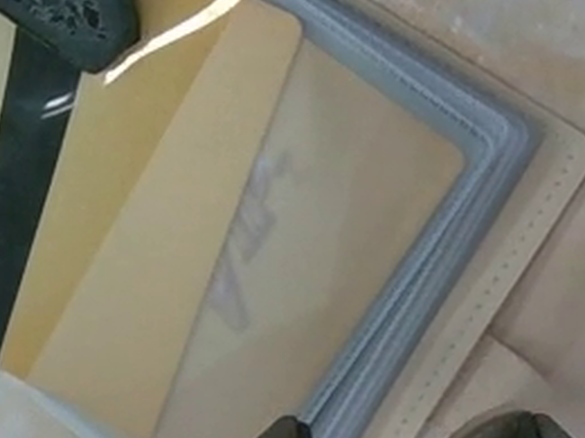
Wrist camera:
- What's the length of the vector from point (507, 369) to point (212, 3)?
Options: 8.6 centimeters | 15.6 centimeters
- 8.6 centimeters
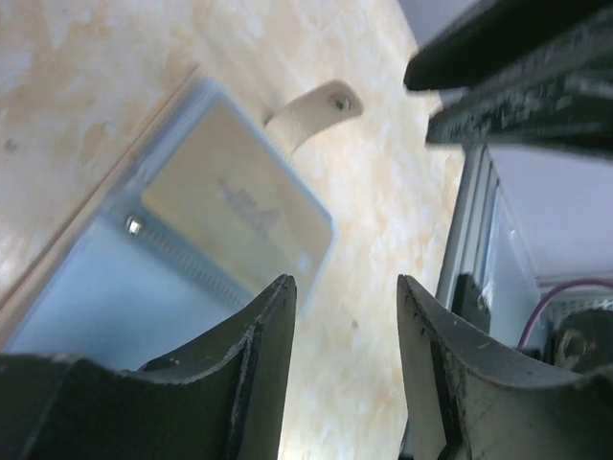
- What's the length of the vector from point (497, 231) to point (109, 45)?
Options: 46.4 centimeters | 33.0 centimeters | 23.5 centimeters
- 46.4 centimeters
